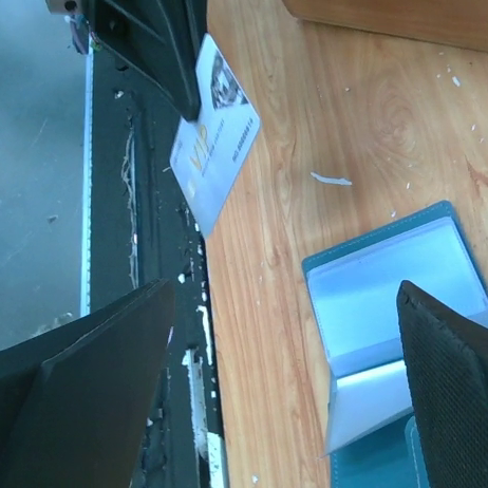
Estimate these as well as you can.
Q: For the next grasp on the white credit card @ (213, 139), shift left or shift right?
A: Left.
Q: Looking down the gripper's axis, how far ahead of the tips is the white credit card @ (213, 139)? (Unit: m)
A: Approximately 0.082 meters.
